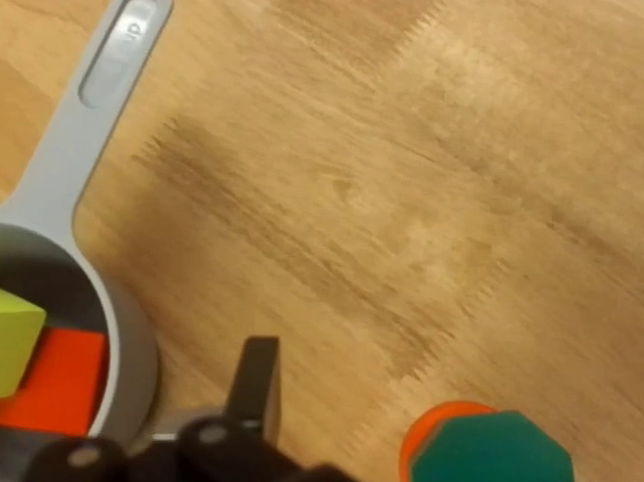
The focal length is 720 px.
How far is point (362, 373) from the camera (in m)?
0.253
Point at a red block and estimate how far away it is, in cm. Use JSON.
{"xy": [52, 404], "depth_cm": 22.6}
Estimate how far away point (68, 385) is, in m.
0.227
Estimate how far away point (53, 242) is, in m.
0.208
